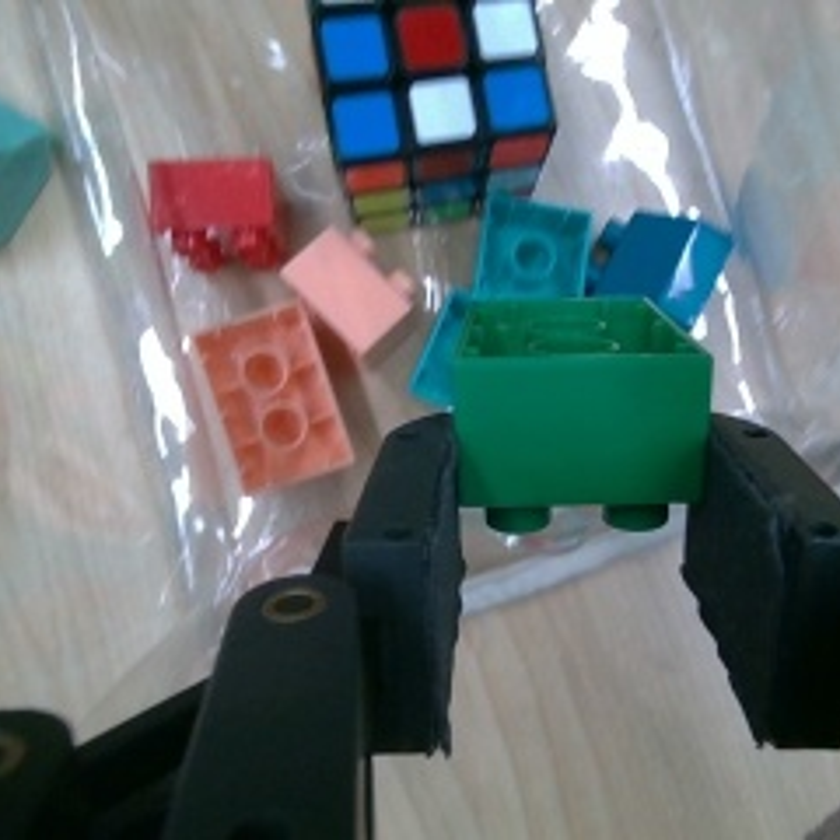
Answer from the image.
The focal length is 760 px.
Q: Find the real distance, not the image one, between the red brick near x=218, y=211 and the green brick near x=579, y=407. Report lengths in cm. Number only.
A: 14.7
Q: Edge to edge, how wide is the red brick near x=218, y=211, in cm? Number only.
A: 3.2
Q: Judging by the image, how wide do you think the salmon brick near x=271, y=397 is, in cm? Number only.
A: 3.0
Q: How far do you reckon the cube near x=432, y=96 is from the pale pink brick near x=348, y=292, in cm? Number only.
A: 5.4
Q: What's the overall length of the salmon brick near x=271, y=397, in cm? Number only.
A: 4.7
